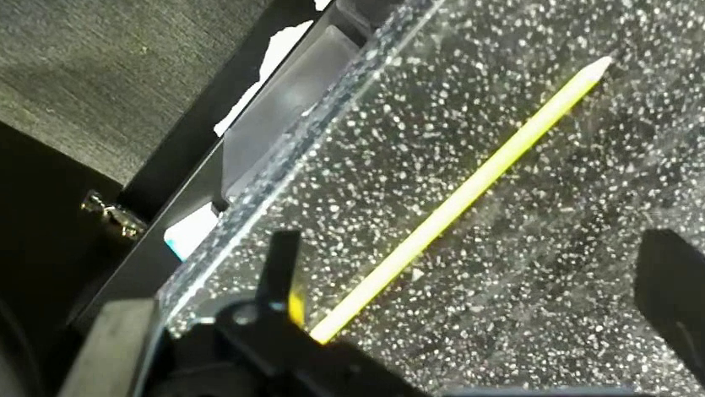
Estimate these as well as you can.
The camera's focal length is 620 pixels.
**What distance is there between the pencil located at (463, 198) and pixel (648, 315)?
A) 26 mm
B) 173 mm
C) 50 mm
D) 93 mm**
D

**How much farther away does pixel (194, 86) sit than the pencil located at (463, 198)?
A) 826 mm
B) 1615 mm
C) 3158 mm**
A

**How far from the camera would you say pixel (534, 354) is?
A) 162 mm
B) 279 mm**
B

**What's the distance from my viewpoint to pixel (591, 198)?
A) 689 mm
B) 252 mm
C) 416 mm**
B

**I need to know which is nearer the camera, pixel (648, 315) or pixel (252, 334).
A) pixel (252, 334)
B) pixel (648, 315)**
A

**Depth reading at pixel (596, 84)?
A) 1899 mm
B) 234 mm
C) 944 mm
D) 470 mm**
B

**Quick check: how far is pixel (252, 334) from pixel (591, 198)?
A) 187 mm
B) 336 mm**
A

